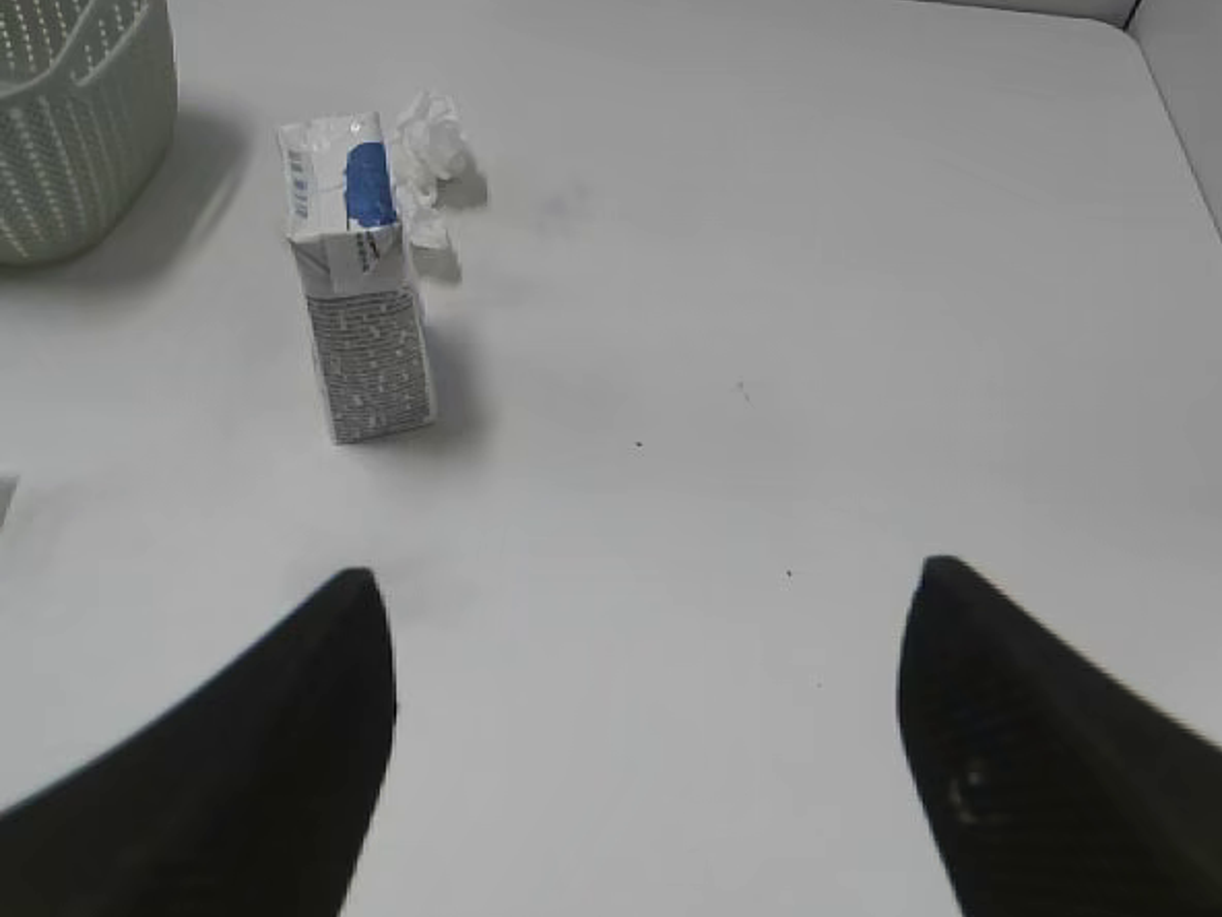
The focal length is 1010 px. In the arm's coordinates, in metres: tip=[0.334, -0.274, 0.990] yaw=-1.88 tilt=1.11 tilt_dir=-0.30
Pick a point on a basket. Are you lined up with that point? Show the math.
Basket: pixel (73, 104)
Spot straight below the gripper: below the picture
Error right in the picture ≈ -0.210 m
Error up in the picture ≈ 0.279 m
Picture right, in the arm's axes = (cos(yaw), sin(yaw)) = (cos(-1.88), sin(-1.88)) = (-0.304, -0.953)
Picture up, in the arm's axes = (-sin(yaw), cos(yaw)) = (0.953, -0.304)
Move = error right × picture right + error up × picture up = -0.210 × (-0.304, -0.953) + 0.279 × (0.953, -0.304) = (0.330, 0.115) m
Target = tip + move = (0.334, -0.274) + (0.330, 0.115) = (0.664, -0.159) m
Length of the move = √(0.330² + 0.115²) = 0.349 m
Lined up (within 0.02 m)? 0.349 ≥ 0.02, so no
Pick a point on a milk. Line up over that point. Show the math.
Milk: pixel (354, 288)
Spot straight below the gripper: below the picture
Error right in the picture ≈ -0.096 m
Error up in the picture ≈ 0.193 m
Picture right, in the arm's axes = (cos(yaw), sin(yaw)) = (cos(-1.88), sin(-1.88)) = (-0.304, -0.953)
Picture up, in the arm's axes = (-sin(yaw), cos(yaw)) = (0.953, -0.304)
Move = error right × picture right + error up × picture up = -0.096 × (-0.304, -0.953) + 0.193 × (0.953, -0.304) = (0.213, 0.033) m
Target = tip + move = (0.334, -0.274) + (0.213, 0.033) = (0.547, -0.241) m
Length of the move = √(0.213² + 0.033²) = 0.216 m
Lined up to begin with (within 0.02 m)? 0.216 ≥ 0.02, so no
